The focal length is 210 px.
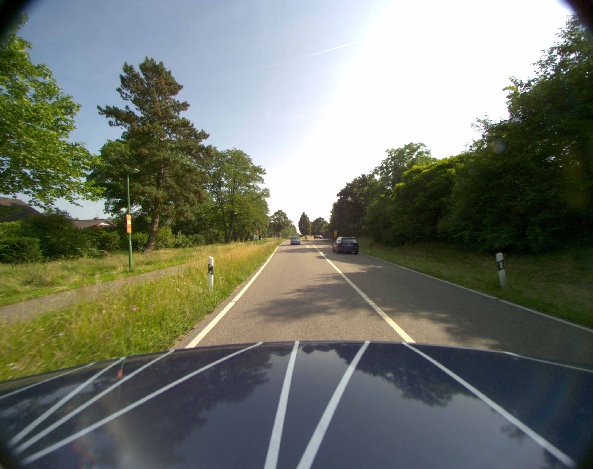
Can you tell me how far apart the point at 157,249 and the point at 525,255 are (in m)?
30.1

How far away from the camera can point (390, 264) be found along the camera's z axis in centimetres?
1210

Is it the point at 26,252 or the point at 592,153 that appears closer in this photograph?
the point at 592,153

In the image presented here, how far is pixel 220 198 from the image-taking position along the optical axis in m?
39.4

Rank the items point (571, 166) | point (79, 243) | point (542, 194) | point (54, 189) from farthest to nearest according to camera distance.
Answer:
point (79, 243), point (542, 194), point (54, 189), point (571, 166)

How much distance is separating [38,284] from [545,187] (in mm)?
19650

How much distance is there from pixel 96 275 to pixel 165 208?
7967 millimetres

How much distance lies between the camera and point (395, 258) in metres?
15.1

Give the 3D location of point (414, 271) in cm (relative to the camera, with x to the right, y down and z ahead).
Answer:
(533, 158, 951)

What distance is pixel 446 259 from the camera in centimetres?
1239

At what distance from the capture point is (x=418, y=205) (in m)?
14.5

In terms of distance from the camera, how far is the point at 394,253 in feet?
59.2

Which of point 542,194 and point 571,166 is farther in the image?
point 542,194

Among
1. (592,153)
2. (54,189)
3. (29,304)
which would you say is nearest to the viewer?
(29,304)

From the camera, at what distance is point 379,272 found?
9553 mm

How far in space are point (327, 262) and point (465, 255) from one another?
7.79 metres

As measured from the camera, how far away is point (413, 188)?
15.4m

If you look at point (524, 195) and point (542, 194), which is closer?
point (524, 195)

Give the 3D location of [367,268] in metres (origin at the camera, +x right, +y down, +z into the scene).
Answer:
(3.48, 1.60, 10.37)

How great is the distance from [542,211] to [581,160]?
2068 millimetres

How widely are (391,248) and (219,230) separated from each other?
108ft

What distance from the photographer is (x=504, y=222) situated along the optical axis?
373 inches

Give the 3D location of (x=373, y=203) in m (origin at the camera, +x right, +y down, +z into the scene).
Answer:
(11.79, -5.09, 32.21)
